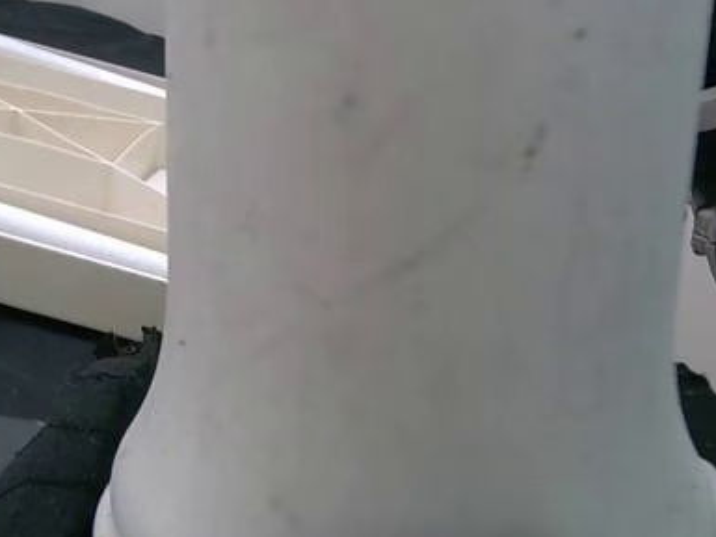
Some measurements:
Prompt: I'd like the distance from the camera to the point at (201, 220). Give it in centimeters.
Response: 6.2

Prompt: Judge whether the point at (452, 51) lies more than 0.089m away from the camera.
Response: No

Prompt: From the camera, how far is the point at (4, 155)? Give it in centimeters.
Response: 41.8

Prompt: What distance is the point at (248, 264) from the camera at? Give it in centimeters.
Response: 6.0

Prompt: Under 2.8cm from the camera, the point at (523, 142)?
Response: No

